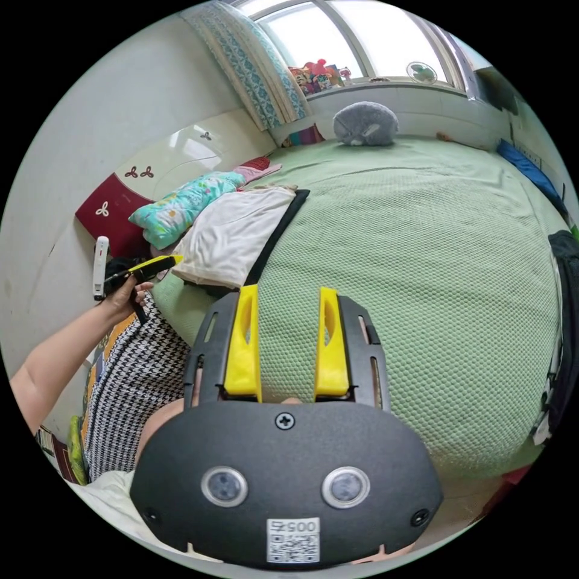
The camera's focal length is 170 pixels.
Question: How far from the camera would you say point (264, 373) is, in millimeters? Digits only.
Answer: 226

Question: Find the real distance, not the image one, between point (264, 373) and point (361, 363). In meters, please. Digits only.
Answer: 0.195

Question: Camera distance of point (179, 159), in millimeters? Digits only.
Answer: 694

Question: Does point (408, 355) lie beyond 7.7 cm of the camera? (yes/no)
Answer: yes

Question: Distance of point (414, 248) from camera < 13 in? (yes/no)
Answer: yes

